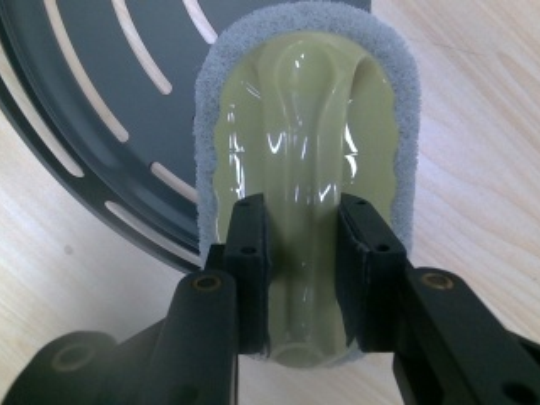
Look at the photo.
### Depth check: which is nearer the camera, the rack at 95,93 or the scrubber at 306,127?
the scrubber

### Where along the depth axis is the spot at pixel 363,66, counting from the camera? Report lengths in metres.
approx. 0.105 metres

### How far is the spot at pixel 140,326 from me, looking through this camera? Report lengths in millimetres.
approx. 251 millimetres

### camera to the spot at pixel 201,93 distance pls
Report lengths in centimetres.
approx. 11.9 centimetres

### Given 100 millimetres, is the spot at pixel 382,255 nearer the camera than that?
yes

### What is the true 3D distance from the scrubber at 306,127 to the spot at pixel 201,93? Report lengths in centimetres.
approx. 4.3 centimetres

